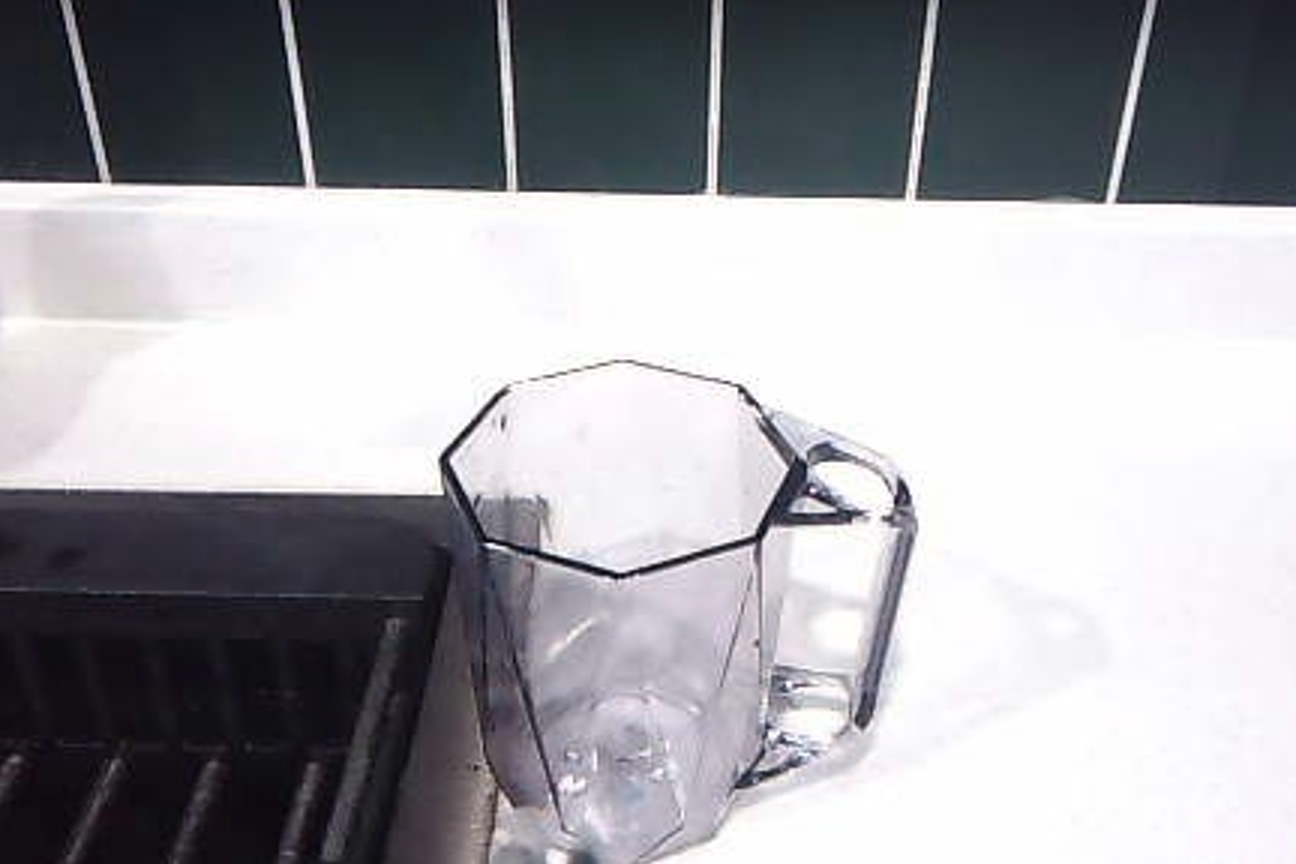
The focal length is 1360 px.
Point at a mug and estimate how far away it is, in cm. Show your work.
Pixel: (607, 484)
Opposite edges: (657, 367), (727, 808)
Span in the image = sqrt((727 - 657)^2 + (808 - 367)^2) = 447 px
Physical span ≈ 10.9 cm
Depth = focal length * physical span / span in the image = 1360 * 10.9 / 447 = 33.2 cm
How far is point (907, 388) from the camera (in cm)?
51.8
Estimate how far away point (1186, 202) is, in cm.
53.2
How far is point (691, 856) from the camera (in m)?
0.338
